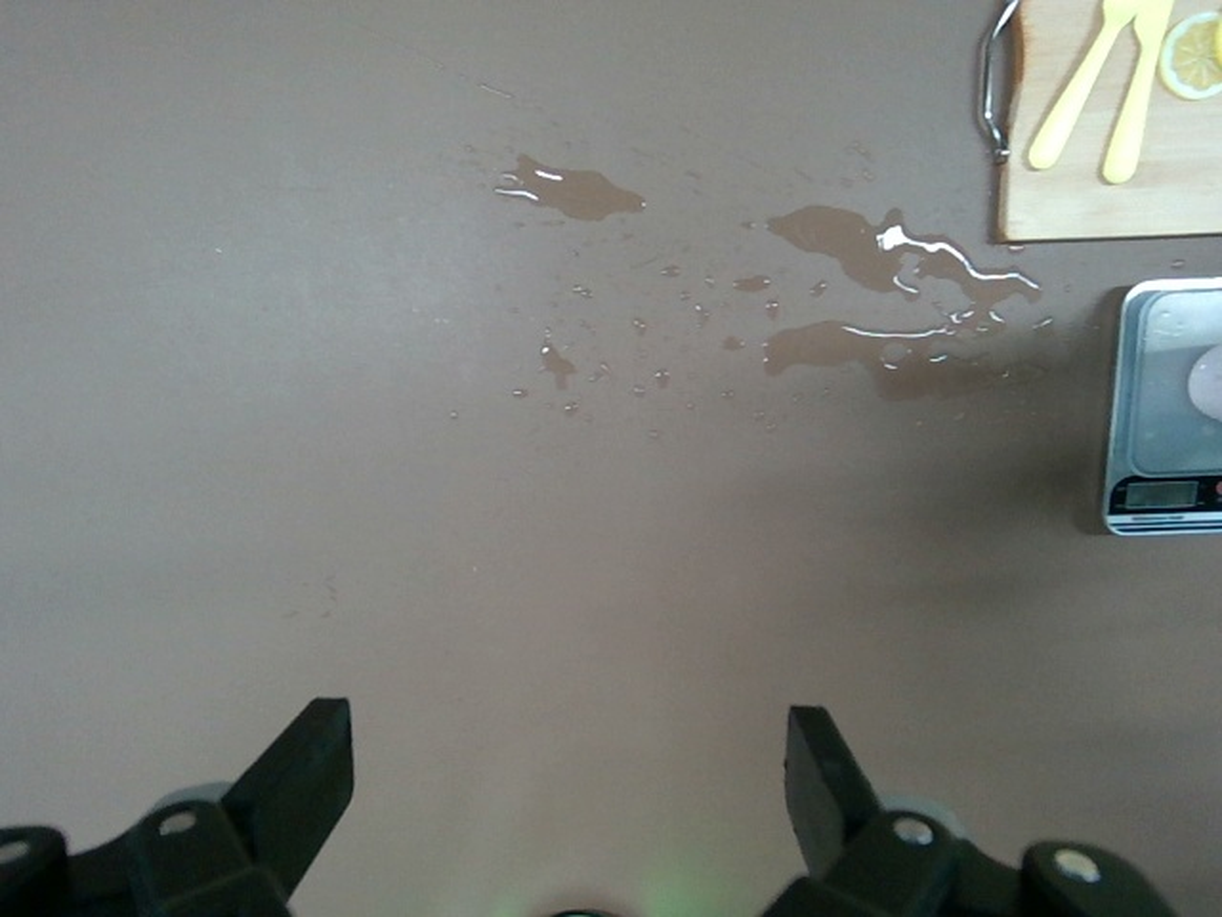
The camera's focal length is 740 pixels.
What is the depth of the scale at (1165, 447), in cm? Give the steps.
Real size ≈ 20.3 cm
Opposite edges: (1162, 281), (1162, 533)
Size in the image = 533 - 281 = 252 px
Distance from the camera = focal length · real size / size in the image = 740 · 20.3 / 252 = 59.6 cm
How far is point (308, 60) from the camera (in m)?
0.56
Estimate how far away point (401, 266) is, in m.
0.59
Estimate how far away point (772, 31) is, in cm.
54.8
